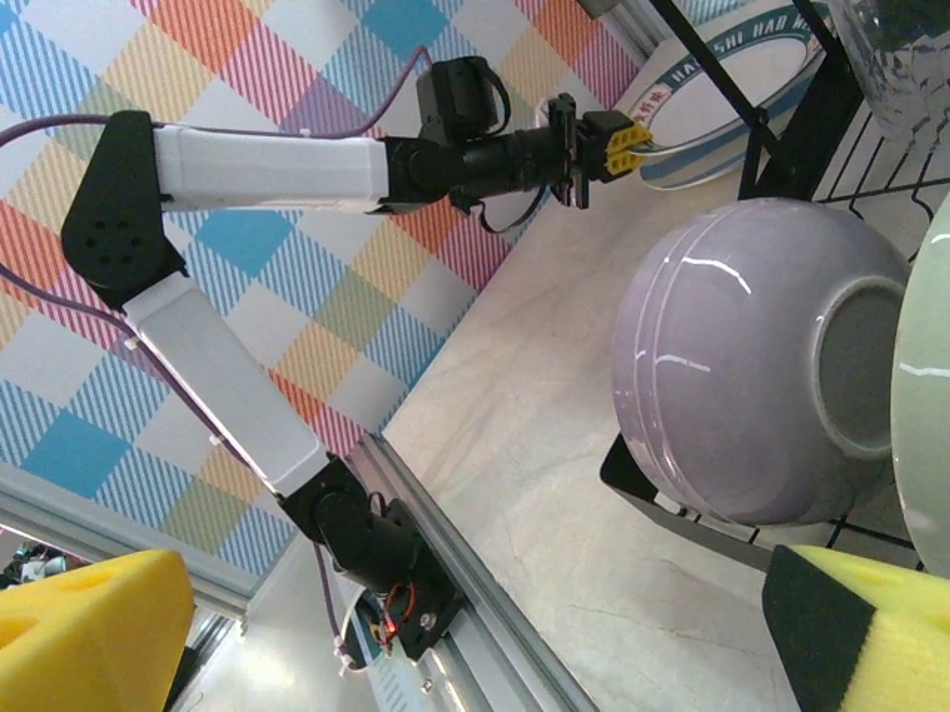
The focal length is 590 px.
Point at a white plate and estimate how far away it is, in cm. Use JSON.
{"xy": [922, 355], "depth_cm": 15.1}
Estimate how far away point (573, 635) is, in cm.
38.0
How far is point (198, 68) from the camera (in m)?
0.686
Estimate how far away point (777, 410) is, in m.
0.217
